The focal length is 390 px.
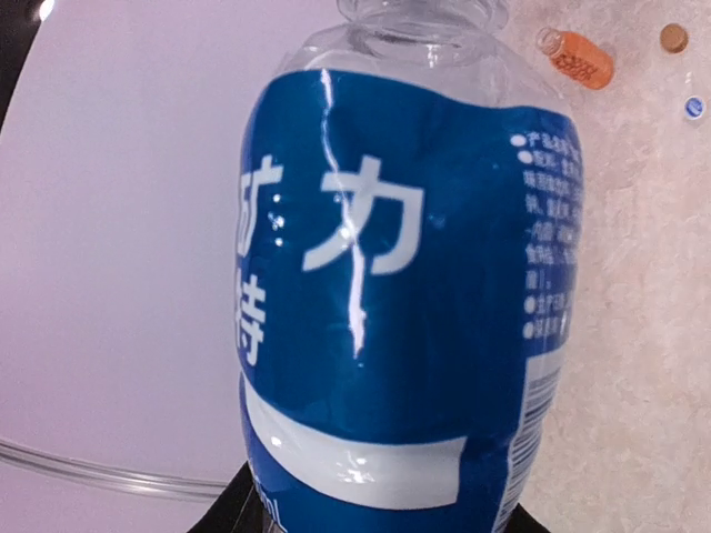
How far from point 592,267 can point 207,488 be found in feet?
2.32

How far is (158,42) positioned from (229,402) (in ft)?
2.11

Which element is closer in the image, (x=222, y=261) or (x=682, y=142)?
(x=682, y=142)

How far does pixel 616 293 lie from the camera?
1.348ft

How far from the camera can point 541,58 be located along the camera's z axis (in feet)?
1.87

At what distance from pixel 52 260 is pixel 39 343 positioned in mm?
145

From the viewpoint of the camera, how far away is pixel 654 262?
0.36 m

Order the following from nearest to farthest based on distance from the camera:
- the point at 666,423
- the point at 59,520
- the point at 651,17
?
the point at 666,423
the point at 651,17
the point at 59,520

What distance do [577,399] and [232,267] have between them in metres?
0.55

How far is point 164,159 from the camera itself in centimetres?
57.2

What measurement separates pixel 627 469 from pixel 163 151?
795 millimetres

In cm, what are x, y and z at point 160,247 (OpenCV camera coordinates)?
(-31.3, -3.2, 57.3)

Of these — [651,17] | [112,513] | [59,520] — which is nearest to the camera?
[651,17]

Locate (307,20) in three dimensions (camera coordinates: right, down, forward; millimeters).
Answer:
(-94, -467, 639)

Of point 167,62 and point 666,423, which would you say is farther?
point 167,62

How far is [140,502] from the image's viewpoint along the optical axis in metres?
0.51

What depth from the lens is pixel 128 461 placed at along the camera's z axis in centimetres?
54.8

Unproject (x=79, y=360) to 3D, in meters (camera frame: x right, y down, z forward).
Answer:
(-0.461, 0.155, 0.528)

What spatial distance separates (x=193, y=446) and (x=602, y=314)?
65.9 centimetres

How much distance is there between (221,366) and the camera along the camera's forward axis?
23.75 inches

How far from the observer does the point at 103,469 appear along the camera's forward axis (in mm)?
528

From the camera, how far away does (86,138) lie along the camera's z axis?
20.68 inches

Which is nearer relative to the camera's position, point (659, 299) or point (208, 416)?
point (659, 299)
